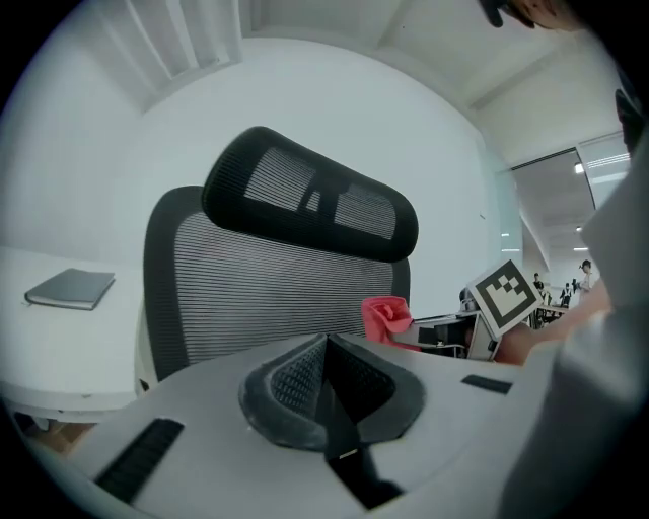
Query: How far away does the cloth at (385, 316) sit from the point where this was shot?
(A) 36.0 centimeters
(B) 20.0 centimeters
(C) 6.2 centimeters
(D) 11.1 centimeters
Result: (B)
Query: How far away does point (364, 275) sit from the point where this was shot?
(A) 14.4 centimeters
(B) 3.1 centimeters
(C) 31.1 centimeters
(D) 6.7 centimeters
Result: (C)
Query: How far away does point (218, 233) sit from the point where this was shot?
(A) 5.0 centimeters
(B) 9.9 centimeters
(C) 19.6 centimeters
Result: (C)
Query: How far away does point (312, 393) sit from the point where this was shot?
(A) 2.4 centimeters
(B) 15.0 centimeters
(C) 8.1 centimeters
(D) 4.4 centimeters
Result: (C)
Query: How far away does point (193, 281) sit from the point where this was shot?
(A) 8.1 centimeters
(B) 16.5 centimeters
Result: (B)
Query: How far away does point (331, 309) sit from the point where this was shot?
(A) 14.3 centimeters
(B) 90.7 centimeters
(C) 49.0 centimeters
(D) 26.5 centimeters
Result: (D)
